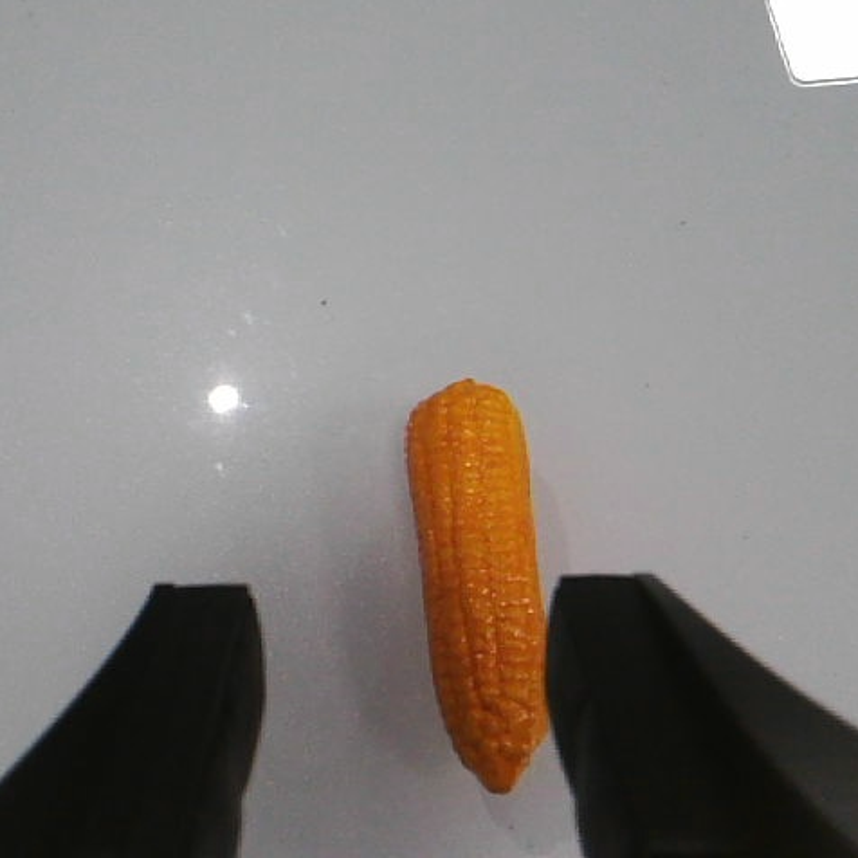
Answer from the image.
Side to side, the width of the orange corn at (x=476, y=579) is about 4 cm.
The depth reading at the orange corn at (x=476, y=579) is 28 cm.
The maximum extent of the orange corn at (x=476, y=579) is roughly 14 cm.
